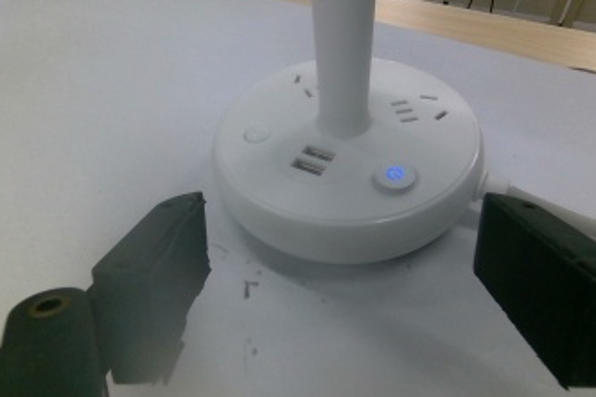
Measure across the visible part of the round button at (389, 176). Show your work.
Actual size ≈ 1.5 cm
Endpoints: (374, 176), (415, 176)
Size in the image = 415 - 374 = 41 px
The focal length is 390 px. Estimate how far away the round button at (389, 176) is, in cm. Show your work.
Distance from the camera = focal length × actual size / size in the image = 390 × 1.5 / 41 = 14.3 cm
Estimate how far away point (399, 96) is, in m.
0.18
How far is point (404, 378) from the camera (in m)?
0.12
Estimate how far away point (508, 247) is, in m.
0.09
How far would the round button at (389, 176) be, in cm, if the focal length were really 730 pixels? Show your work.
Distance from the camera = focal length × actual size / size in the image = 730 × 1.5 / 41 = 26.7 cm
